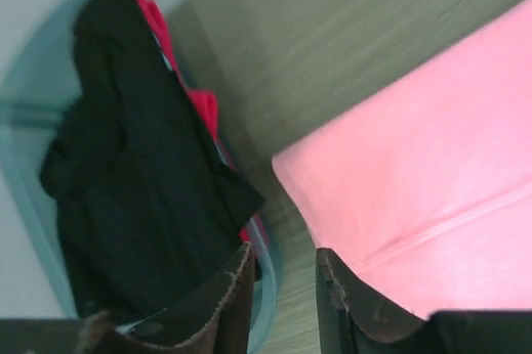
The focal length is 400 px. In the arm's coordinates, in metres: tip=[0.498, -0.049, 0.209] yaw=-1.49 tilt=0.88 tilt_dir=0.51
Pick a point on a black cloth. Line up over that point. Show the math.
Black cloth: pixel (155, 211)
Spot straight below the gripper: (401, 204)
Error right in the picture: about -0.197 m
Error up in the picture: about -0.007 m
Picture right, in the arm's axes = (cos(yaw), sin(yaw)) = (cos(-1.49), sin(-1.49)) = (0.081, -0.997)
Picture up, in the arm's axes = (-sin(yaw), cos(yaw)) = (0.997, 0.081)
Move = error right * picture right + error up * picture up = -0.197 * (0.081, -0.997) + (-0.007) * (0.997, 0.081) = (-0.023, 0.196) m
New position = tip + move = (0.498, -0.049) + (-0.023, 0.196) = (0.475, 0.147) m
Distance to move = sqrt((-0.023)^2 + 0.196^2) = 0.197 m
Lined up before the move (within 0.02 m)? 0.197 >= 0.02, so no
